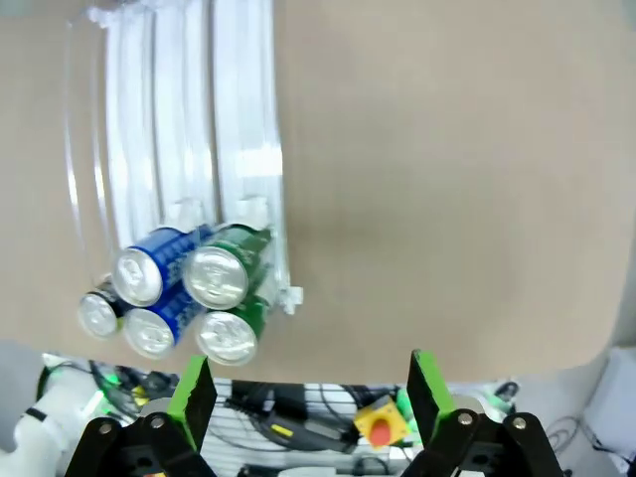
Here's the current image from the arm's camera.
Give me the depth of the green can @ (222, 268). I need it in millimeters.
269 millimeters.

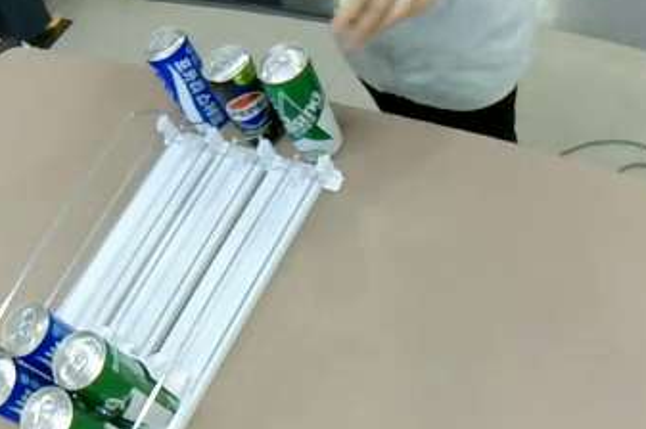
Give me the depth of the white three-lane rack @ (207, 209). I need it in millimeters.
745 millimeters.

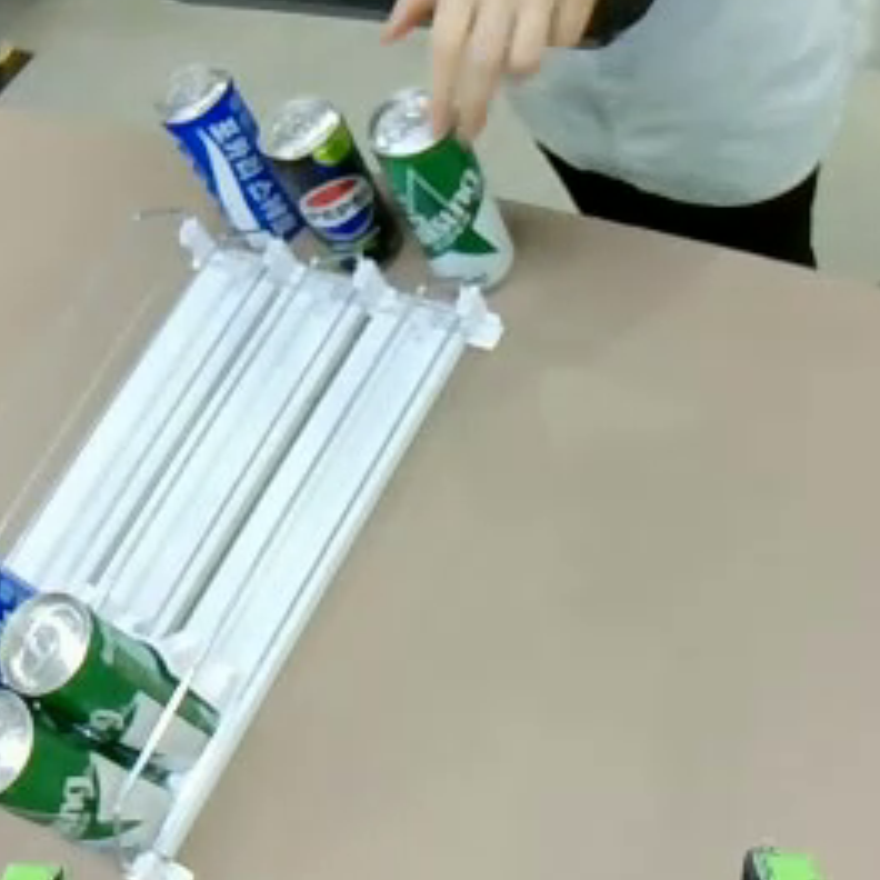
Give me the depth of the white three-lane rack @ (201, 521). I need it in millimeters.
713 millimeters.

